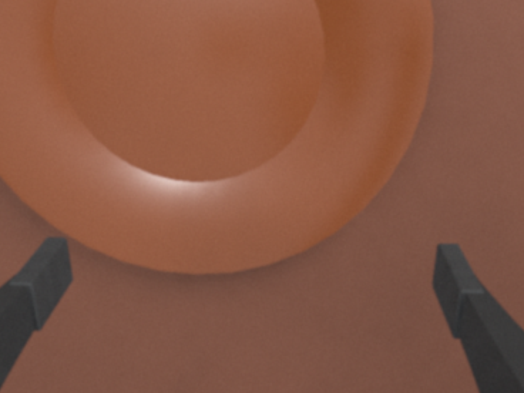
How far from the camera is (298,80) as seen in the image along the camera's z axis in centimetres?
28.4

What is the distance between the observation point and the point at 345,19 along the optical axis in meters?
0.267

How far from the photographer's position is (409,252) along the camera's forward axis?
0.324m

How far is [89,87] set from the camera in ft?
0.961

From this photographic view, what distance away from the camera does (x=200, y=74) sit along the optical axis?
0.939ft

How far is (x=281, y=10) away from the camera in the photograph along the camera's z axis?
0.889ft

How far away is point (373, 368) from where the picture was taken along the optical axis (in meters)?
0.358
